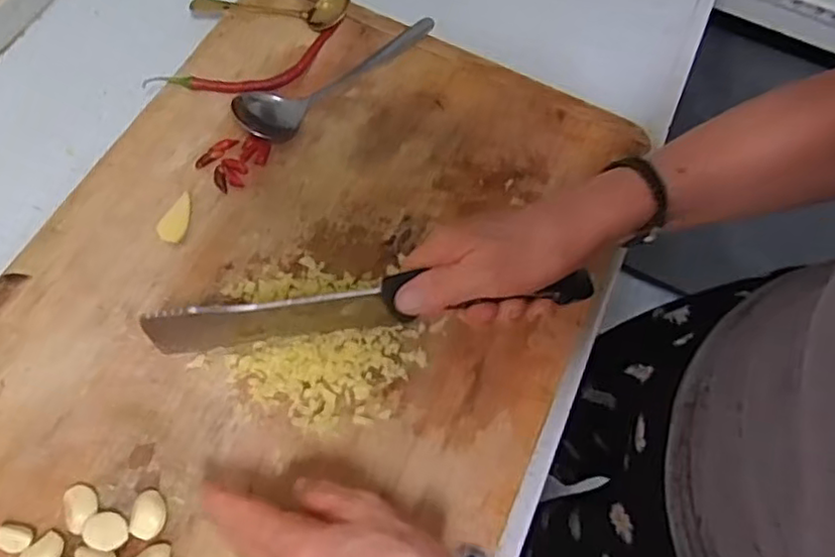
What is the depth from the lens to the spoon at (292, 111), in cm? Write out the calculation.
Opposite edges: (231, 110), (433, 27)
Actual size parallel to the image plane ≈ 19.1 cm
Size in the image = √((433 − 231)² + (110 − 27)²) = 218 px
Focal length ≈ 630 px
Distance from the camera = focal length × actual size ÷ size in the image = 630 × 19.1 ÷ 218 = 55.2 cm
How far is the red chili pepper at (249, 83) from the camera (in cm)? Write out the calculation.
Opposite edges: (146, 85), (335, 29)
Actual size parallel to the image plane ≈ 17.3 cm
Size in the image = √((335 − 146)² + (85 − 29)²) = 197 px
Distance from the camera = focal length × actual size ÷ size in the image = 630 × 17.3 ÷ 197 = 55.3 cm
